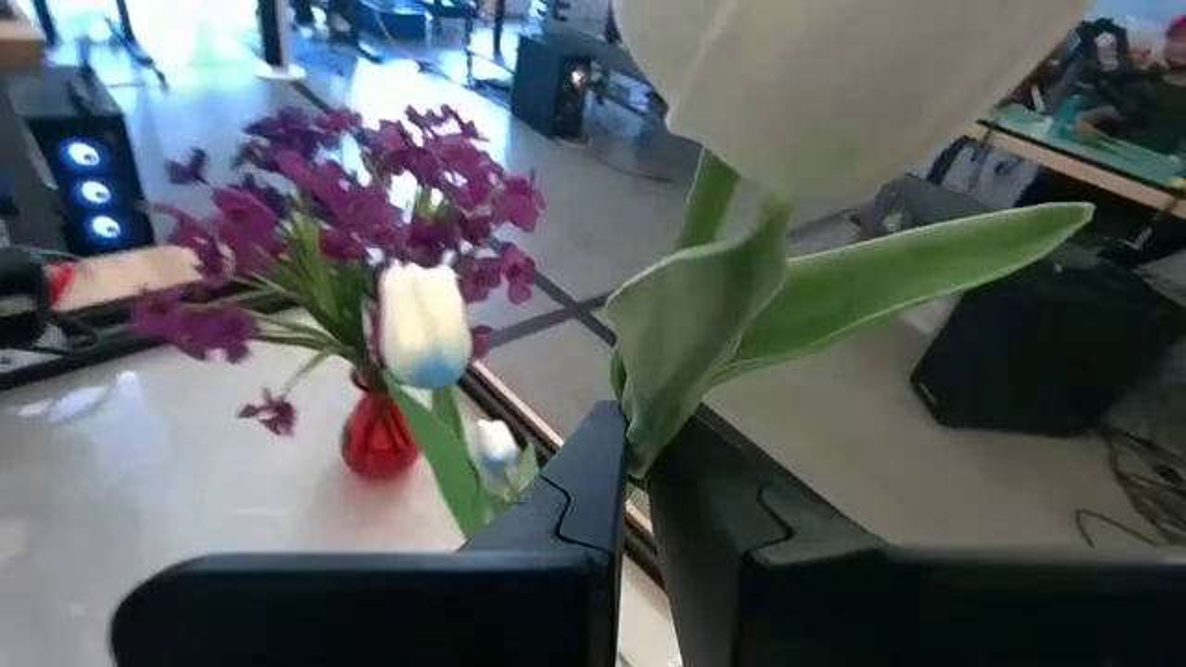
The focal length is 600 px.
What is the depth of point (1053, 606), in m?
0.03
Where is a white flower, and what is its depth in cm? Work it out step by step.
Location: (427, 343)
Opposite edges: (425, 269), (425, 388)
Apparent span = 388 - 269 = 119 px
Physical span ≈ 3.6 cm
Depth = focal length * physical span / apparent span = 600 * 3.6 / 119 = 18.2 cm
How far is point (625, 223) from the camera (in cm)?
294.8
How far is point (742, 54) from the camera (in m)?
0.07
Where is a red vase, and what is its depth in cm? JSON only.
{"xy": [380, 451], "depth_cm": 48.8}
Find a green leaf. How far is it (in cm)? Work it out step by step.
Location: (849, 286)
Opposite edges: (884, 238), (907, 308)
Apparent span = sqrt((907 - 884)^2 + (308 - 238)^2) = 74 px
Physical span ≈ 1.3 cm
Depth = focal length * physical span / apparent span = 600 * 1.3 / 74 = 10.5 cm
